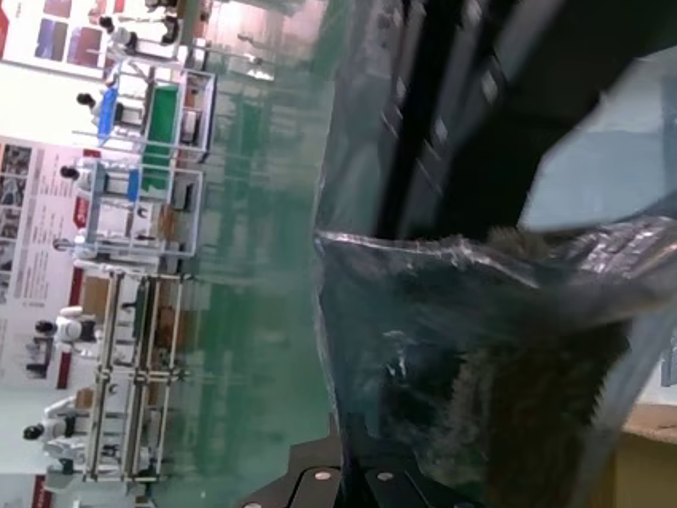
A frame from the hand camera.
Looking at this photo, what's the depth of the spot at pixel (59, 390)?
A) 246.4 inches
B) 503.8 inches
A
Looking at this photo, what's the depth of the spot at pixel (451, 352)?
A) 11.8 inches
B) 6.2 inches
B
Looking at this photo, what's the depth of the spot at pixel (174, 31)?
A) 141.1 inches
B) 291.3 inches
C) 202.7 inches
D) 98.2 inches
C
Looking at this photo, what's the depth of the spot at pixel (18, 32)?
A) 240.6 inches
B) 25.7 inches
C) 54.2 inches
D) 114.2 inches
A
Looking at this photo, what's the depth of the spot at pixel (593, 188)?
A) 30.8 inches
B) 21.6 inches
B
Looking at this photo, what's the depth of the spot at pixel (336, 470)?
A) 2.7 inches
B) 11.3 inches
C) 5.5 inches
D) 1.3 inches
C
